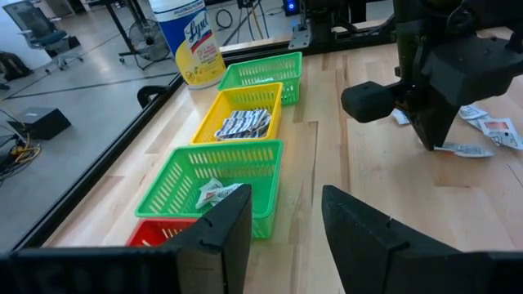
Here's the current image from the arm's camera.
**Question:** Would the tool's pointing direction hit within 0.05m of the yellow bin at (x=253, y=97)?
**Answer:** Yes

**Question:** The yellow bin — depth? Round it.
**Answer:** 0.47m

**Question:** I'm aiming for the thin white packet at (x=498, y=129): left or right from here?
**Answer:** Right

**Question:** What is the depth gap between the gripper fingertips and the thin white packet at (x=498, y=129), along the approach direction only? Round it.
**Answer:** 0.22m

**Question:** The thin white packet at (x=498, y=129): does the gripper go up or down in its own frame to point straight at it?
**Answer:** Down

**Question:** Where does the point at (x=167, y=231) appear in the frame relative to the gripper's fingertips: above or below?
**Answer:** Below

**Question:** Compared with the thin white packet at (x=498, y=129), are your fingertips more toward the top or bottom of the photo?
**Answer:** Bottom

